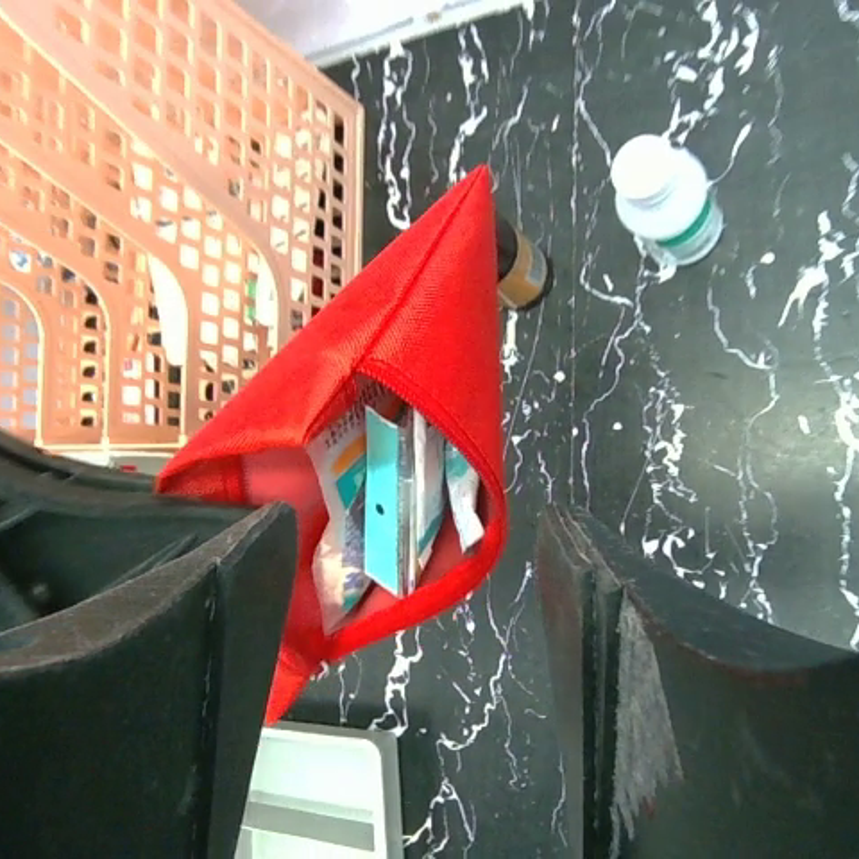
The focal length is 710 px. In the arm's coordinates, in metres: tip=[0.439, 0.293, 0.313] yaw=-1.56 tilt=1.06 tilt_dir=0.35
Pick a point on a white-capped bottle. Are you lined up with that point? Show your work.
White-capped bottle: pixel (664, 197)
Where the gripper would land, going straight down: (687, 503)
Gap right in the picture ≈ 0.012 m, ignoring height (the point only appears left of the landing spot because of the viewpoint)
Gap up in the picture ≈ 0.147 m
Picture right, in the arm's axes = (cos(yaw), sin(yaw)) = (cos(-1.56), sin(-1.56)) = (0.011, -1.000)
Picture up, in the arm's axes = (-sin(yaw), cos(yaw)) = (1.000, 0.011)
Move = gap right × picture right + gap up × picture up = 0.012 × (0.011, -1.000) + 0.147 × (1.000, 0.011) = (0.147, -0.010) m
Target = tip + move = (0.439, 0.293) + (0.147, -0.010) = (0.586, 0.283) m
Length of the move = √(0.147² + (-0.010)²) = 0.147 m
Lined up (within 0.02 m)? 0.147 ≥ 0.02, so no
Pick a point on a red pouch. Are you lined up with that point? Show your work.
Red pouch: pixel (414, 323)
Where the gripper would land, going straight down: (687, 503)
Gap right in the picture ≈ -0.032 m
Gap up in the picture ≈ 0.056 m
Picture right, in the arm's axes = (cos(yaw), sin(yaw)) = (cos(-1.56), sin(-1.56)) = (0.011, -1.000)
Picture up, in the arm's axes = (-sin(yaw), cos(yaw)) = (1.000, 0.011)
Move = gap right × picture right + gap up × picture up = -0.032 × (0.011, -1.000) + 0.056 × (1.000, 0.011) = (0.056, 0.033) m
Target = tip + move = (0.439, 0.293) + (0.056, 0.033) = (0.495, 0.326) m
Length of the move = √(0.056² + 0.033²) = 0.065 m
Lined up (within 0.02 m)? 0.065 ≥ 0.02, so no
